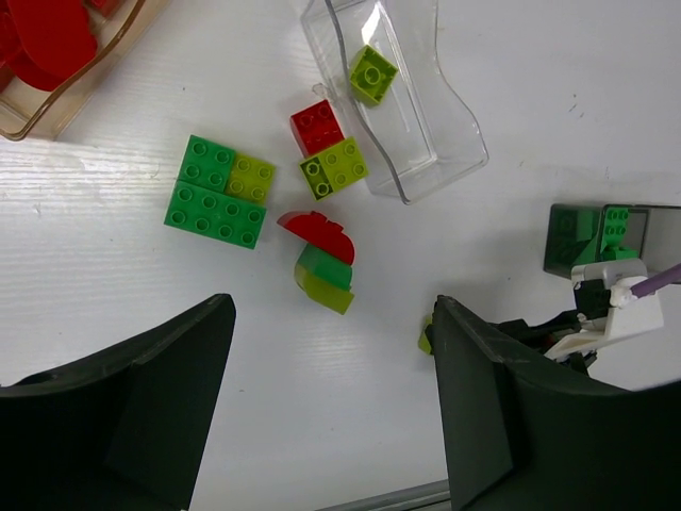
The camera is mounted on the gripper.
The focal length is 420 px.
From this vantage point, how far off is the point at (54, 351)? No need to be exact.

roughly 12 in

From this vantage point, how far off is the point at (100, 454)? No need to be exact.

roughly 3 in

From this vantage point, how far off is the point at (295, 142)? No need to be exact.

roughly 13 in

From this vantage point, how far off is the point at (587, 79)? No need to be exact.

roughly 16 in

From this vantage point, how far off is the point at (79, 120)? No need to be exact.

roughly 11 in

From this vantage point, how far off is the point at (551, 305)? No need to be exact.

roughly 18 in

